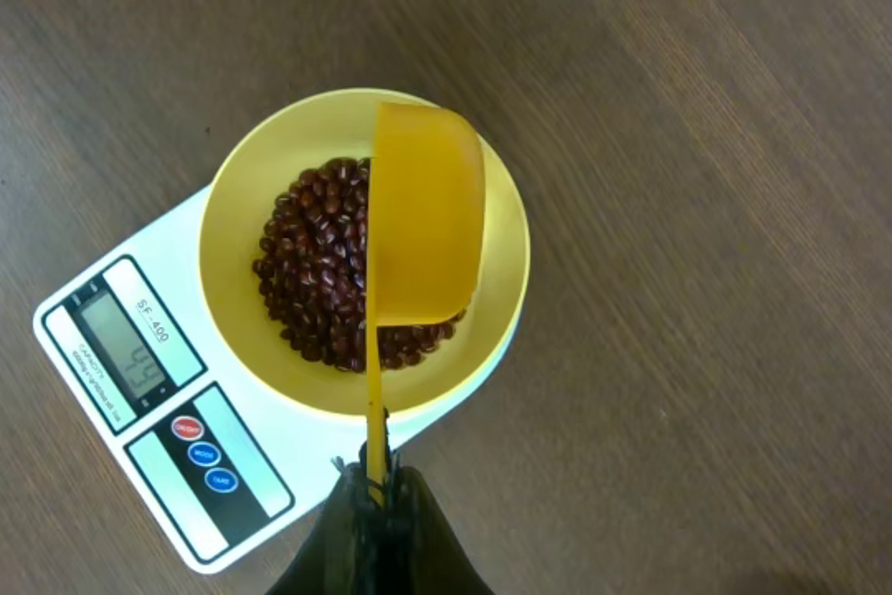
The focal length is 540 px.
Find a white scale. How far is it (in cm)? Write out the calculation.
Pixel: (223, 453)
Edges: (112, 251), (293, 520)
Size in the image = sqrt((293 - 112)**2 + (520 - 251)**2) = 324 px
Physical size ~ 15.2 cm
Distance = focal length * physical size / size in the image = 540 * 15.2 / 324 = 25.3 cm
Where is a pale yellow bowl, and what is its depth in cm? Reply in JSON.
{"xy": [319, 131], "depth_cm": 21.2}
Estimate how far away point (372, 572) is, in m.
0.07
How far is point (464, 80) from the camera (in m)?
0.29
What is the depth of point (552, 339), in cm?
27.7
